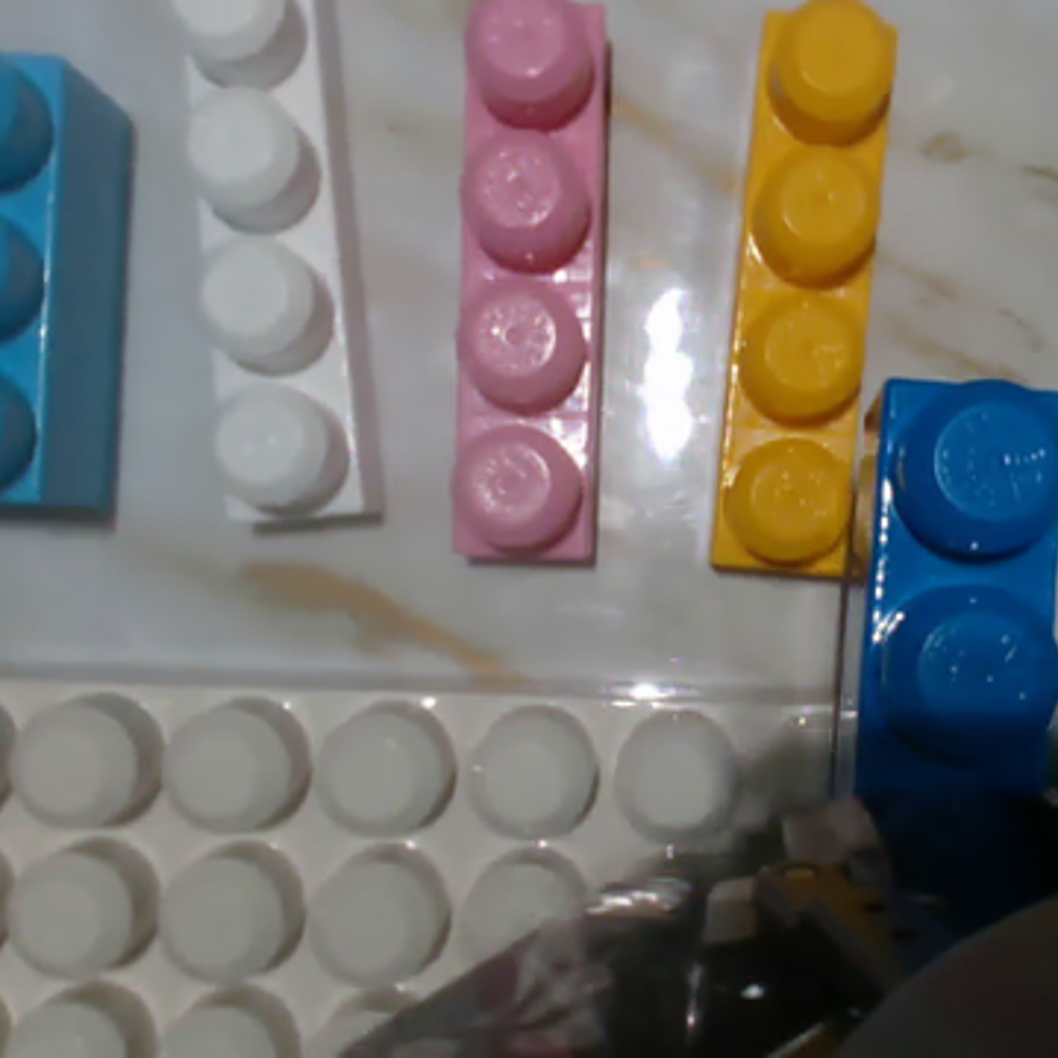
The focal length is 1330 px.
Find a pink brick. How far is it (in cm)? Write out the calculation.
Pixel: (527, 489)
Endpoints: (462, 279), (603, 283)
Apparent size = sqrt((603 - 462)^2 + (283 - 279)^2) = 141 px
Physical size: about 3.2 cm
Depth = focal length * physical size / apparent size = 1330 * 3.2 / 141 = 30.2 cm
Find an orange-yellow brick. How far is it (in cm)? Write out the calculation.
Pixel: (827, 57)
Endpoints: (739, 280), (868, 292)
Apparent size = sqrt((868 - 739)^2 + (292 - 280)^2) = 130 px
Physical size: about 3.0 cm
Depth = focal length * physical size / apparent size = 1330 * 3.0 / 130 = 30.7 cm
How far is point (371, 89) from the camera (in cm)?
32.3
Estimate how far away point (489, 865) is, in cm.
30.1
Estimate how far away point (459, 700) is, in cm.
30.3
